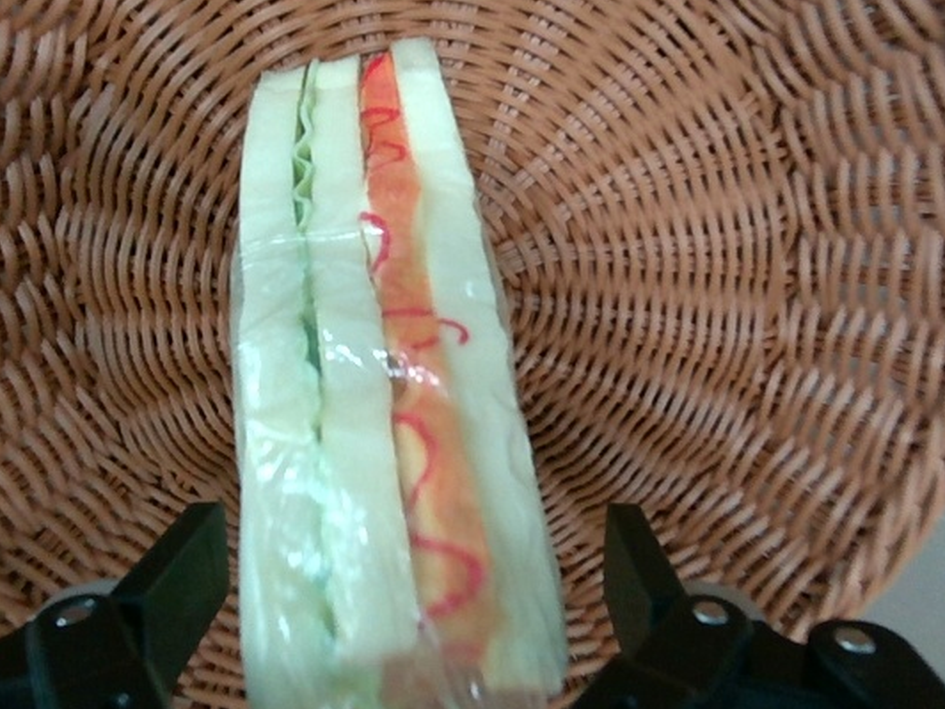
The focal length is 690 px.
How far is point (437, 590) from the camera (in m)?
0.106
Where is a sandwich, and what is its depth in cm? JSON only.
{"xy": [377, 398], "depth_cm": 12.0}
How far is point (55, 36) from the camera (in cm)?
17.7
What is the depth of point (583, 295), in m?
0.209
